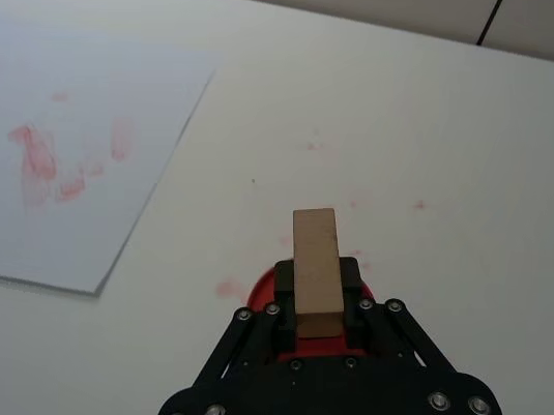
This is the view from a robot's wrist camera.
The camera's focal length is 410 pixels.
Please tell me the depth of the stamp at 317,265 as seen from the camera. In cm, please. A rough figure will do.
Maybe 16 centimetres.
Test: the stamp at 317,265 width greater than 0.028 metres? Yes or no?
no
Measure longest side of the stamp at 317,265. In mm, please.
Around 49 millimetres, longest side.
